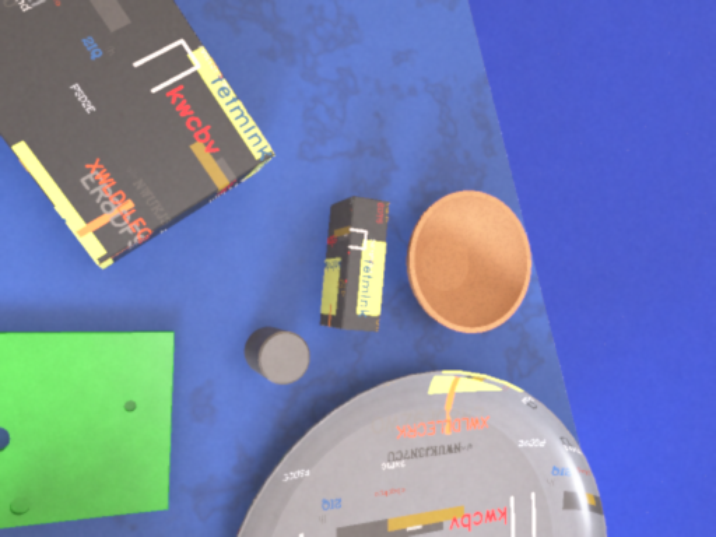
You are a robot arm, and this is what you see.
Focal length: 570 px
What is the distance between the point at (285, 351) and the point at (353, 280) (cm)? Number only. 5.1
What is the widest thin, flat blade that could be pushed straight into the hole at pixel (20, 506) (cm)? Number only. 0.9
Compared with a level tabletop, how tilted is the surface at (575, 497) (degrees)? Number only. 37
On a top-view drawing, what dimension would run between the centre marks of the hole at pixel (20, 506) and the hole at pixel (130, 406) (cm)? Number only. 6.5
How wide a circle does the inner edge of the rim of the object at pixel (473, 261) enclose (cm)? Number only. 7.8
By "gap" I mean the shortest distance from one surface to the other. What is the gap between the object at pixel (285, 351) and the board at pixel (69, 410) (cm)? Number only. 3.8
